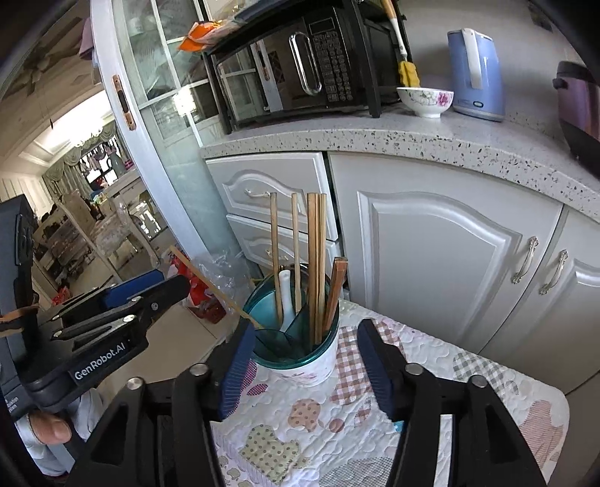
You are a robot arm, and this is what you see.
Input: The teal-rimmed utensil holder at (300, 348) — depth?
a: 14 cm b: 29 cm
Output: b
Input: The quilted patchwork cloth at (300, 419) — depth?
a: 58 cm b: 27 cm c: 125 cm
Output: b
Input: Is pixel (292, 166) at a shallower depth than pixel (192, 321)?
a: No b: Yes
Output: b
